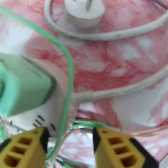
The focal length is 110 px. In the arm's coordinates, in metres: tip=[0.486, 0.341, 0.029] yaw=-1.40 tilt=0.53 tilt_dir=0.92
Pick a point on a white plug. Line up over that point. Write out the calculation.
White plug: pixel (83, 14)
Going straight down, the gripper lands at: (80, 123)
Error right in the picture ≈ 0.010 m
Error up in the picture ≈ 0.101 m
Picture right, in the arm's axes = (cos(yaw), sin(yaw)) = (cos(-1.40), sin(-1.40)) = (0.170, -0.985)
Picture up, in the arm's axes = (-sin(yaw), cos(yaw)) = (0.985, 0.170)
Move = error right × picture right + error up × picture up = 0.010 × (0.170, -0.985) + 0.101 × (0.985, 0.170) = (0.101, 0.007) m
New position = tip + move = (0.486, 0.341) + (0.101, 0.007) = (0.587, 0.348) m
Distance to move = √(0.101² + 0.007²) = 0.101 m
Lined up before moving (within 0.02 m)? 0.101 ≥ 0.02, so no
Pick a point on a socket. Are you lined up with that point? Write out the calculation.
Socket: pixel (40, 118)
Going straight down, the gripper lands at: (80, 123)
Error right in the picture ≈ -0.030 m
Error up in the picture ≈ 0.013 m
Picture right, in the arm's axes = (cos(yaw), sin(yaw)) = (cos(-1.40), sin(-1.40)) = (0.170, -0.985)
Picture up, in the arm's axes = (-sin(yaw), cos(yaw)) = (0.985, 0.170)
Move = error right × picture right + error up × picture up = -0.030 × (0.170, -0.985) + 0.013 × (0.985, 0.170) = (0.008, 0.032) m
New position = tip + move = (0.486, 0.341) + (0.008, 0.032) = (0.494, 0.373) m
Distance to move = √(0.008² + 0.032²) = 0.033 m
Lined up (within 0.02 m)? 0.033 ≥ 0.02, so no
